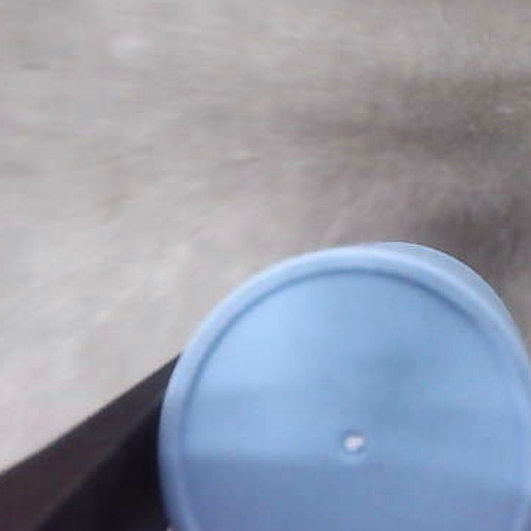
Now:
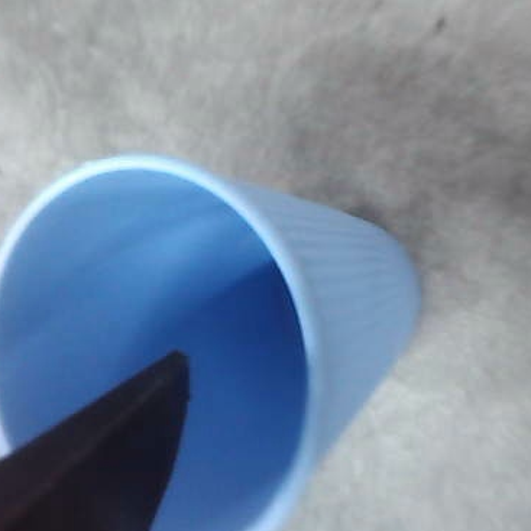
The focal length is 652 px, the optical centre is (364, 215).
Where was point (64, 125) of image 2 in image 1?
out of view
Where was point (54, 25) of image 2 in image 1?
out of view
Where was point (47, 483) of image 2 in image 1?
on the gripper
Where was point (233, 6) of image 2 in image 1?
out of view
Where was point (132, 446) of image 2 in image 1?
on the gripper
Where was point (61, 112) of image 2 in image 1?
out of view
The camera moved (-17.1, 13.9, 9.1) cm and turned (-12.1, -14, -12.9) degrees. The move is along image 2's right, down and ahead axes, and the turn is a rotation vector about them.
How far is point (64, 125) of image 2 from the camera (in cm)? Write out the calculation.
Match in image 1: out of view, so can't triangulate
Depth: about 27.5 cm
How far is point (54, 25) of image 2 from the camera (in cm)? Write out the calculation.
Match in image 1: out of view, so can't triangulate
Depth: about 27.7 cm
